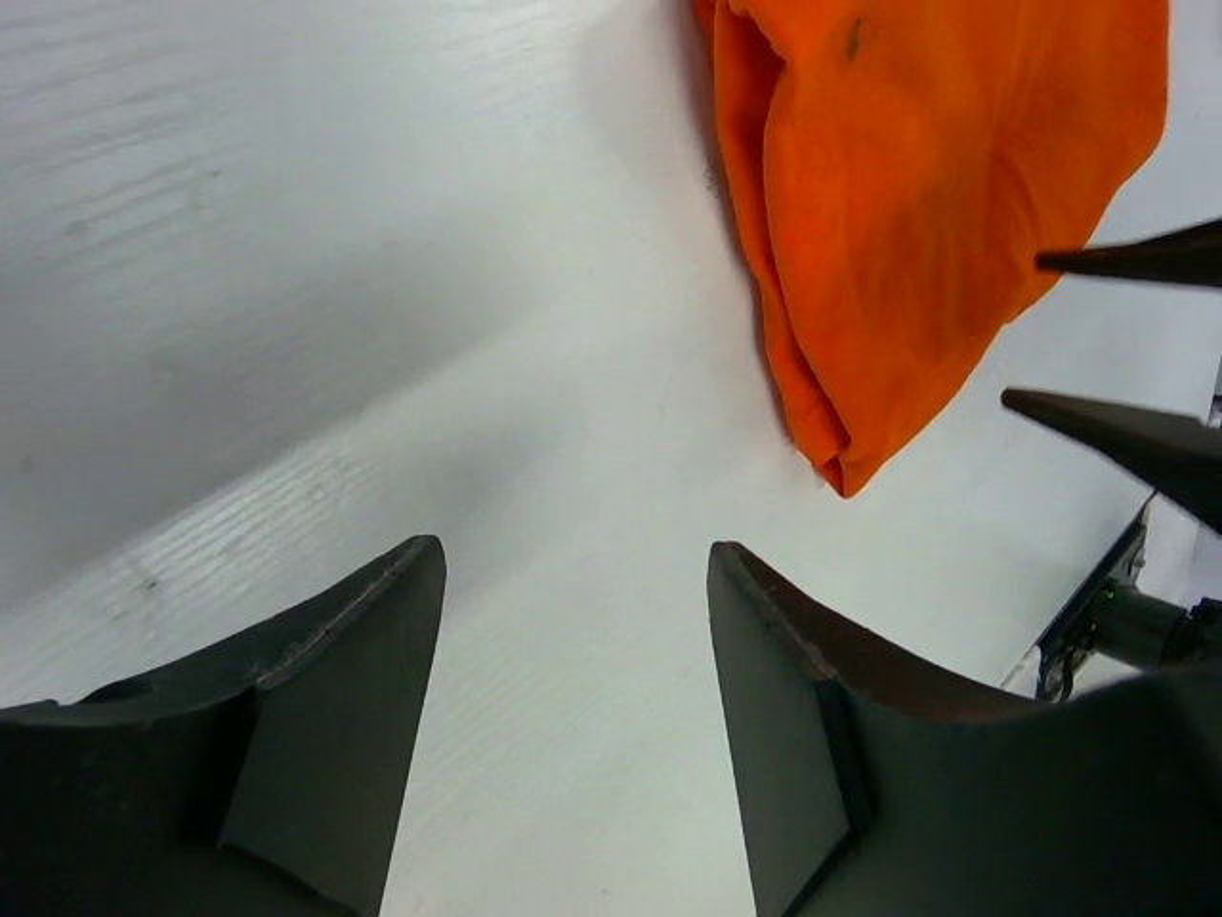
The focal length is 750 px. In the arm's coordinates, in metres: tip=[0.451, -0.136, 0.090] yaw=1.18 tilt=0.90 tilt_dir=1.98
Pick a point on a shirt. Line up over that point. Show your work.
Shirt: at (883, 258)
Where the gripper would land: (422, 482)
Error right in the image ≈ 0.166 m
Error up in the image ≈ 0.056 m
Image right, in the arm's axes = (cos(yaw), sin(yaw)) = (cos(1.18), sin(1.18)) = (0.381, 0.925)
Image up, in the arm's axes = (-sin(yaw), cos(yaw)) = (-0.925, 0.381)
Move = error right · image right + error up · image up = 0.166 · (0.381, 0.925) + 0.056 · (-0.925, 0.381) = (0.011, 0.175) m
New position = tip + move = (0.451, -0.136) + (0.011, 0.175) = (0.462, 0.039) m
Distance to move = √(0.011² + 0.175²) = 0.175 m
Lined up to begin with (within 0.02 m)? 0.175 ≥ 0.02, so no
